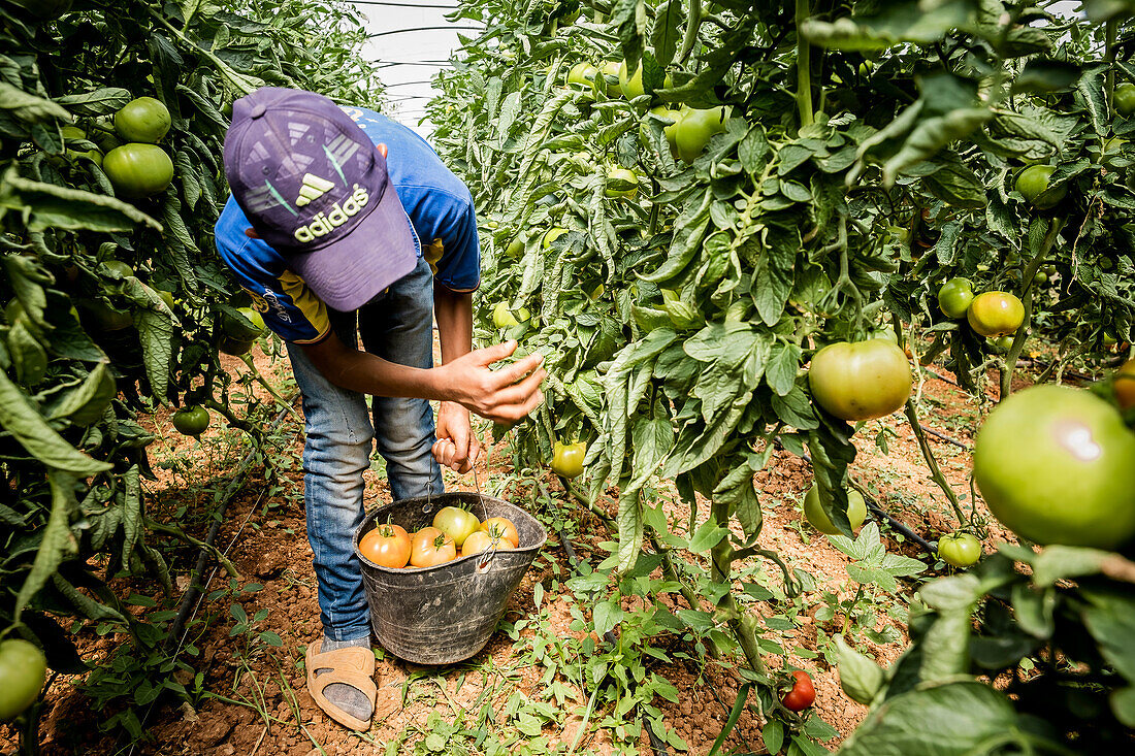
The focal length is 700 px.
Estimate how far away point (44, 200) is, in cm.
54.1
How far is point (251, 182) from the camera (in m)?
0.827
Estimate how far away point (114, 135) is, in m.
0.875
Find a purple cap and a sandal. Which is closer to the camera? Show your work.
Purple cap: pixel (318, 195), depth ≈ 83.5 cm
Sandal: pixel (344, 674), depth ≈ 106.9 cm
Comparison: 83.5 < 106.9
Answer: purple cap
